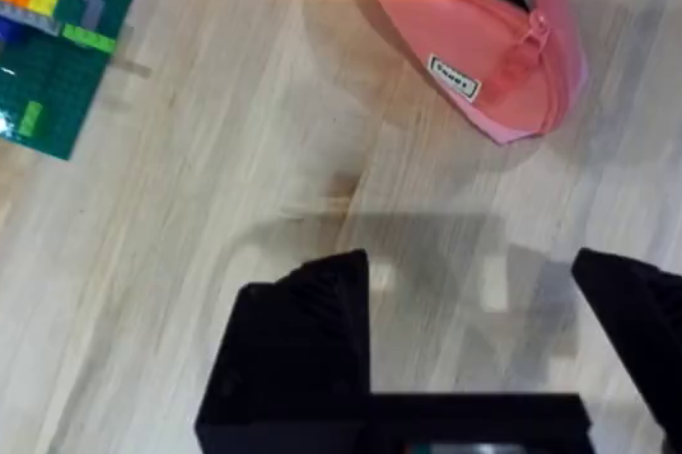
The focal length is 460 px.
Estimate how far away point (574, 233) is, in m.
0.32
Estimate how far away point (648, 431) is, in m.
0.30
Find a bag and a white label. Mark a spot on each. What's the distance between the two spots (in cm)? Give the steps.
Bag: at (495, 46), depth ≈ 24.8 cm
White label: at (451, 76), depth ≈ 29.2 cm
Offset in the image plane ≈ 1.6 cm
Depth offset = 29.2 − 24.8 = 4.4 cm
Total distance = √(offset in the image plane² + depth offset²) = √(1.6² + 4.4²) = 4.7 cm
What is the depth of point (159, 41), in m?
0.34
